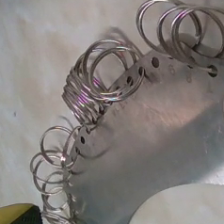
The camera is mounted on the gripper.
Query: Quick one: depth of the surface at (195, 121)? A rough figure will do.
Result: 0.13 metres
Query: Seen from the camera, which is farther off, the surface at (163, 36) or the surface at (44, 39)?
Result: The surface at (44, 39)
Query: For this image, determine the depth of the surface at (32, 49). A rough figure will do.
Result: 0.23 metres
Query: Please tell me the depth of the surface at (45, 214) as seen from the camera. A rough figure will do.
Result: 0.27 metres
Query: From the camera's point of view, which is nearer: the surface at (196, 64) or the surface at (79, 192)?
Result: The surface at (196, 64)
